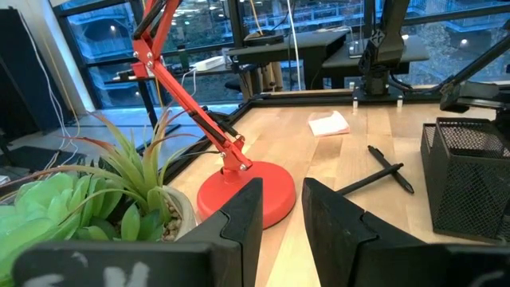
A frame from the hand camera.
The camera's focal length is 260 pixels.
Input: State the lateral offset of the black pen at pixel x=376, y=152 with respect to the gripper tips. In cm, please. Round it. Reply in plain English.
Output: 20 centimeters right or so.
Input: What's the distance from the claw tips to the red desk lamp at pixel x=220, y=186? In cm, please. Round it. Reply in plain English.
Output: 29 centimeters, roughly.
Input: The black pen at pixel x=376, y=152 — depth? In cm, please. Round it. Reply in plain English.
Output: 46 centimeters.
